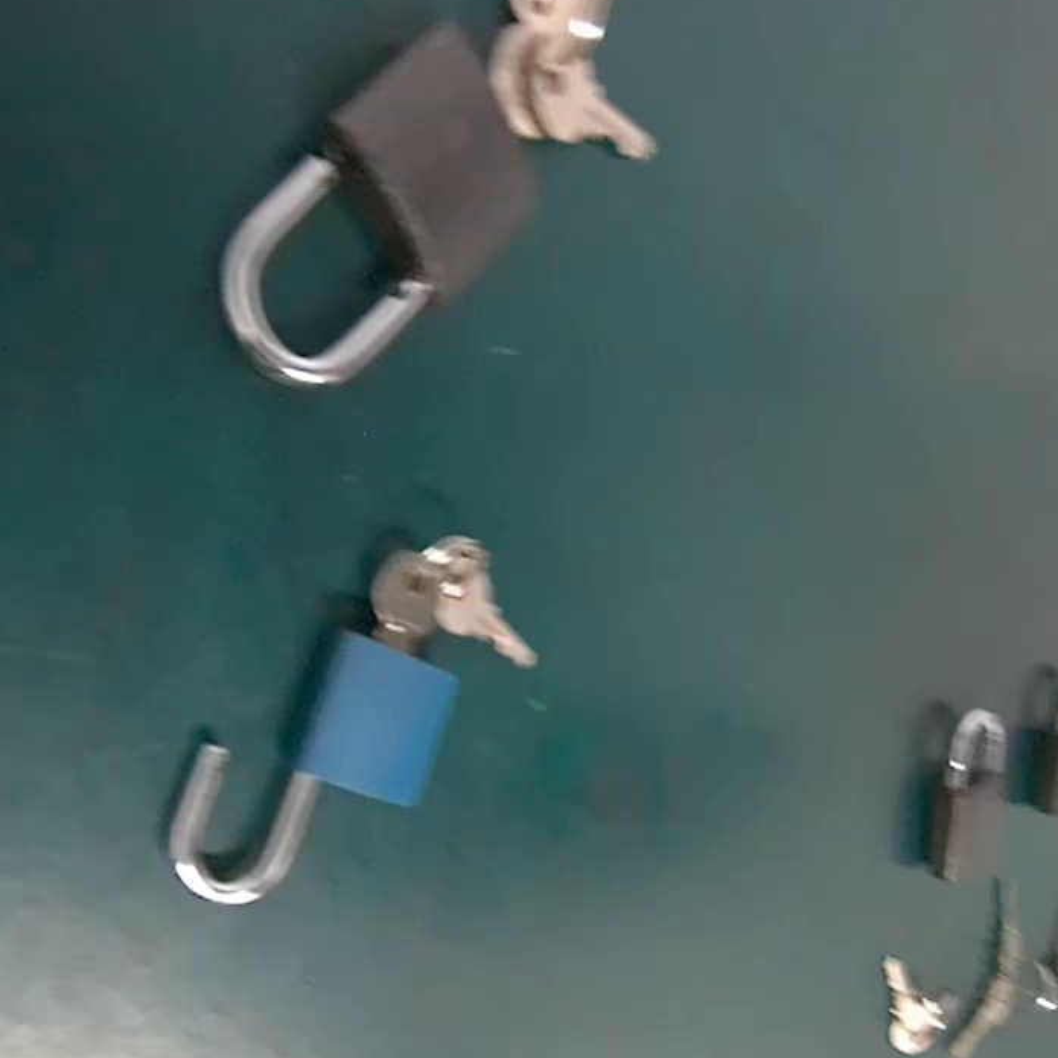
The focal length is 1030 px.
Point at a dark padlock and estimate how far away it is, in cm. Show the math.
Location: (423, 159)
Edge pixels: (244, 345), (499, 109)
Apparent span = sqrt((499 - 244)^2 + (345 - 109)^2) = 347 px
Physical span ≈ 5.8 cm
Distance from the camera = focal length * physical span / apparent span = 1030 * 5.8 / 347 = 17.2 cm
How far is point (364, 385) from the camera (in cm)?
18.0
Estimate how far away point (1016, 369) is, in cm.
32.6
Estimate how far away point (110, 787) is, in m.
0.162
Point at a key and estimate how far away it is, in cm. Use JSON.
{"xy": [465, 564], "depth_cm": 19.6}
